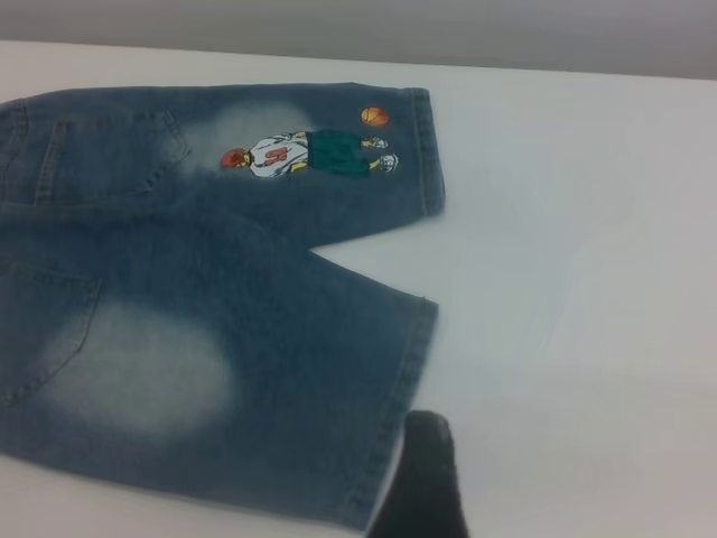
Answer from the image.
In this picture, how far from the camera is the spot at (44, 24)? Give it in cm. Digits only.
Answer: 86.1
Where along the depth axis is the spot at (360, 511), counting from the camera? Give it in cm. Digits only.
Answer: 42.3
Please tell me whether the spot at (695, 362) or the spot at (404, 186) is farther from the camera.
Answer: spot at (404, 186)
